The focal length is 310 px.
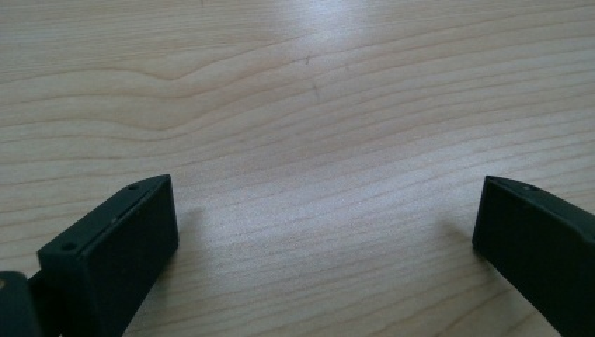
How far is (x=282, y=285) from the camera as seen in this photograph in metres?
0.091

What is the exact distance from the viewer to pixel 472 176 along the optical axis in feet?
0.350

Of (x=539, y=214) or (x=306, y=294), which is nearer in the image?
(x=539, y=214)

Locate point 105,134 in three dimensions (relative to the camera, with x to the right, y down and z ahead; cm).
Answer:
(-7.2, -1.3, 11.4)

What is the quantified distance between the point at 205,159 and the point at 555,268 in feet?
0.332

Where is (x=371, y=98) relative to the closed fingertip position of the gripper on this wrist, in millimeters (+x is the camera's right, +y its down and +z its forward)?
(20, -35, 8)

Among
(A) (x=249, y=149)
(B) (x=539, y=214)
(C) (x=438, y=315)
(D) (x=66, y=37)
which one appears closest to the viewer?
(B) (x=539, y=214)

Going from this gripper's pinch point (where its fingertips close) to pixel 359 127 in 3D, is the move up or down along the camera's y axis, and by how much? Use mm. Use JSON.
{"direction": "up", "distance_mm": 23}

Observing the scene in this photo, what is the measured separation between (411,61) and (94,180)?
0.133 meters

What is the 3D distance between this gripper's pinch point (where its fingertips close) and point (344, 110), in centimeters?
3.2

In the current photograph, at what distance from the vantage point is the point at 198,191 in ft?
0.342

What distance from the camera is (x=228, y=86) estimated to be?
12.4cm

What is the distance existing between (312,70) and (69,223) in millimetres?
104

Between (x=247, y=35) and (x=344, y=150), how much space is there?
7.1 centimetres

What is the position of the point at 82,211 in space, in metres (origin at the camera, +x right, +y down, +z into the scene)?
(-0.072, 0.014, 0.101)

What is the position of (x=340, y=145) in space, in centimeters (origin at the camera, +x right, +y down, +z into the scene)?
(1.6, -0.9, 11.2)

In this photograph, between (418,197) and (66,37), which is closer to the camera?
(418,197)

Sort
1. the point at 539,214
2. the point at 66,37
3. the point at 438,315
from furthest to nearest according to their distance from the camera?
1. the point at 66,37
2. the point at 438,315
3. the point at 539,214

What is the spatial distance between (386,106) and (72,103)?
0.125 metres

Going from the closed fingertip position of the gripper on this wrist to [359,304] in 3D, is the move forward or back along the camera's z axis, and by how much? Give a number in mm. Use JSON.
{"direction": "back", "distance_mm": 24}

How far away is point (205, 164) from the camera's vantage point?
10.9 centimetres

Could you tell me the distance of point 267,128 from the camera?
115 mm

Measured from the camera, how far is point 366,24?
0.140 meters

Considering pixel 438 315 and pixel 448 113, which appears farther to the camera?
pixel 448 113

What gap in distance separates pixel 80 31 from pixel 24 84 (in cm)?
3.4

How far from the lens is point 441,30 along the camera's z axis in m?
0.139

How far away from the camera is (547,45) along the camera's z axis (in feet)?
0.441
